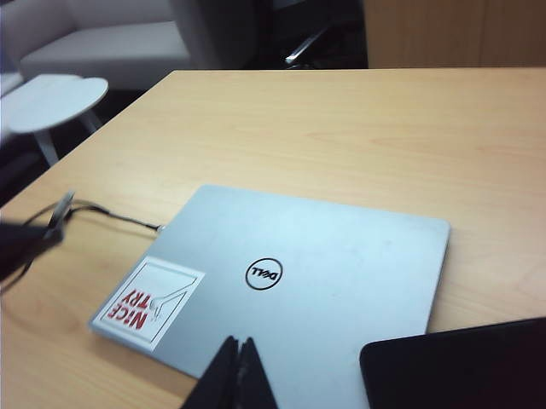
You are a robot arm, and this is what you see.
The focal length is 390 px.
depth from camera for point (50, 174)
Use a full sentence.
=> Measured from the camera, point (50, 174) is 71.9 cm away.
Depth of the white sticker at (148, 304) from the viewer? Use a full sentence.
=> The white sticker at (148, 304) lies at roughly 40.8 cm from the camera.
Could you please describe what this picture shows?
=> A closed silver Dell laptop with a "NICE TRY" sticker lies on a light wooden table, with a black object beside it, a cable at its side, and grey seating and a small white table in the background.
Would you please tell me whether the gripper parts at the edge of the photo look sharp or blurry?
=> The dark gripper parts at the edge look blurry.
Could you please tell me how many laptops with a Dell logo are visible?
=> There is one laptop with a Dell logo.
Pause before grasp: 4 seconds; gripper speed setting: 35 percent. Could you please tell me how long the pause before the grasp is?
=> 4 seconds.
